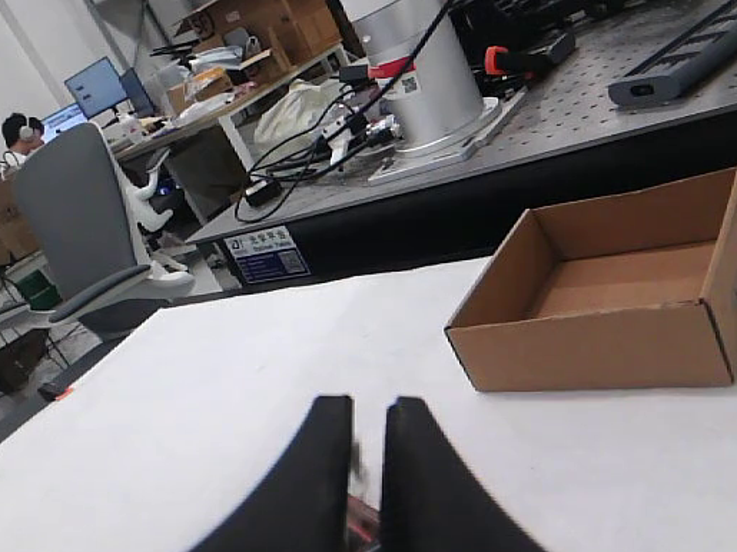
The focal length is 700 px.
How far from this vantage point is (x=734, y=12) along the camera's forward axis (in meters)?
0.654

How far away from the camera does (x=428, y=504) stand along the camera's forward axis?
0.297 feet

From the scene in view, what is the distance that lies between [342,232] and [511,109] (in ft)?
0.729

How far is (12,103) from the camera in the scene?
411.5 cm

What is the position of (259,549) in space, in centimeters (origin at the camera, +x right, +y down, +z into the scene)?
(-1.2, 3.1, 7.9)

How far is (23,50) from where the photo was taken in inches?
167.57

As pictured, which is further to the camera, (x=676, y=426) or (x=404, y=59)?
(x=404, y=59)

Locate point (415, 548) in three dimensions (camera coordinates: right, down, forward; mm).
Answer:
(6, 36, 94)

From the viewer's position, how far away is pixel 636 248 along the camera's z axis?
0.497 metres

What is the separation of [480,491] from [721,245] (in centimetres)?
31.9

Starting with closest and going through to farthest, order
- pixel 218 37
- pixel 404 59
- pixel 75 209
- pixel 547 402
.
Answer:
pixel 547 402, pixel 404 59, pixel 75 209, pixel 218 37

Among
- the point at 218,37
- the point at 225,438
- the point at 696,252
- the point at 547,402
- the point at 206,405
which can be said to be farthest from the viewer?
the point at 218,37

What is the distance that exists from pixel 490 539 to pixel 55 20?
489.7 cm

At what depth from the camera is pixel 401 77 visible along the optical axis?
69.0cm

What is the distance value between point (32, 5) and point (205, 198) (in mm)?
1616

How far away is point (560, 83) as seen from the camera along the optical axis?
771 millimetres

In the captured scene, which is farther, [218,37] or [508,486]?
[218,37]

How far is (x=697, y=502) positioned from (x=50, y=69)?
4653 millimetres

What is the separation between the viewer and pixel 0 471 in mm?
698

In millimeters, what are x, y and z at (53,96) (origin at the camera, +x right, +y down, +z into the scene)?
(-1942, -1108, 4338)

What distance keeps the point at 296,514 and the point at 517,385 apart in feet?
1.153

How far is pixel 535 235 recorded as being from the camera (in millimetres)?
508
